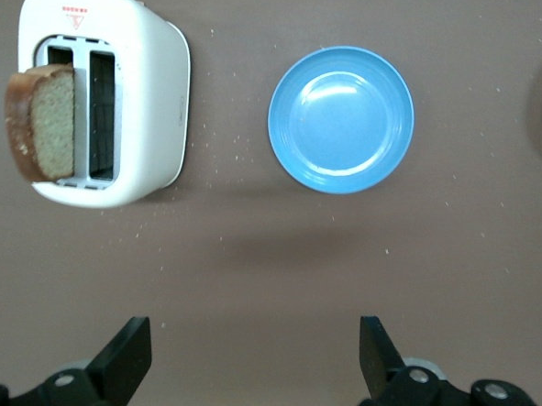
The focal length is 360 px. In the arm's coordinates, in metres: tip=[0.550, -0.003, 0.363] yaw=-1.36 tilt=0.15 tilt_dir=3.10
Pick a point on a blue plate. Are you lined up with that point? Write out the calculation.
Blue plate: pixel (342, 113)
Going straight down, the gripper lands at: (281, 173)
Offset right in the image ~ 0.088 m
Offset up in the image ~ 0.086 m
Image right, in the arm's axes = (cos(yaw), sin(yaw)) = (cos(-1.36), sin(-1.36)) = (0.209, -0.978)
Image up, in the arm's axes = (-sin(yaw), cos(yaw)) = (0.978, 0.209)
Move = offset right * image right + offset up * image up = 0.088 * (0.209, -0.978) + 0.086 * (0.978, 0.209) = (0.102, -0.068) m
Target = tip + move = (0.550, -0.003) + (0.102, -0.068) = (0.652, -0.071) m
Length of the move = sqrt(0.102**2 + (-0.068)**2) = 0.123 m
Lined up (within 0.02 m)? 0.123 >= 0.02, so no
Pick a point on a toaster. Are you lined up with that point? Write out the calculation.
Toaster: pixel (127, 55)
Going straight down, the gripper lands at: (281, 173)
Offset right in the image ~ -0.140 m
Offset up in the image ~ 0.150 m
Image right, in the arm's axes = (cos(yaw), sin(yaw)) = (cos(-1.36), sin(-1.36)) = (0.209, -0.978)
Image up, in the arm's axes = (-sin(yaw), cos(yaw)) = (0.978, 0.209)
Move = offset right * image right + offset up * image up = -0.140 * (0.209, -0.978) + 0.150 * (0.978, 0.209) = (0.117, 0.168) m
Target = tip + move = (0.550, -0.003) + (0.117, 0.168) = (0.667, 0.165) m
Length of the move = sqrt(0.117**2 + 0.168**2) = 0.205 m
Lined up (within 0.02 m)? 0.205 >= 0.02, so no
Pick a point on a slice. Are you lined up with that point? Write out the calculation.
Slice: pixel (40, 93)
Going straight down, the gripper lands at: (281, 173)
Offset right in the image ~ -0.198 m
Offset up in the image ~ 0.113 m
Image right, in the arm's axes = (cos(yaw), sin(yaw)) = (cos(-1.36), sin(-1.36)) = (0.209, -0.978)
Image up, in the arm's axes = (-sin(yaw), cos(yaw)) = (0.978, 0.209)
Move = offset right * image right + offset up * image up = -0.198 * (0.209, -0.978) + 0.113 * (0.978, 0.209) = (0.069, 0.217) m
Target = tip + move = (0.550, -0.003) + (0.069, 0.217) = (0.619, 0.214) m
Length of the move = sqrt(0.069**2 + 0.217**2) = 0.228 m
Lined up (within 0.02 m)? 0.228 >= 0.02, so no
